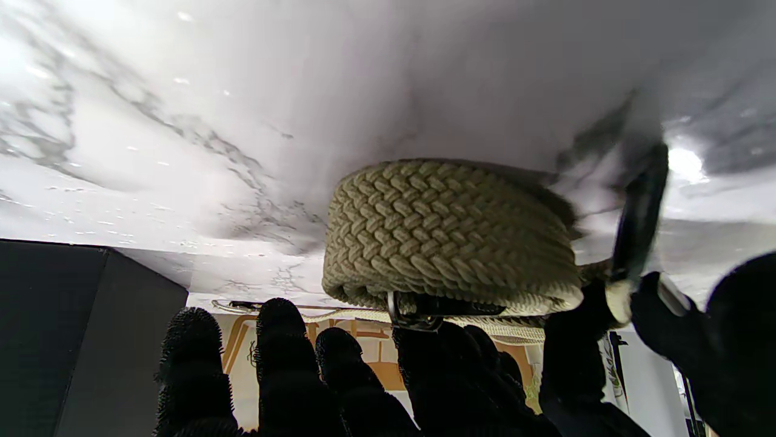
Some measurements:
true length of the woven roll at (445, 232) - 6 cm.
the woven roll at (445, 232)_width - 3 cm.
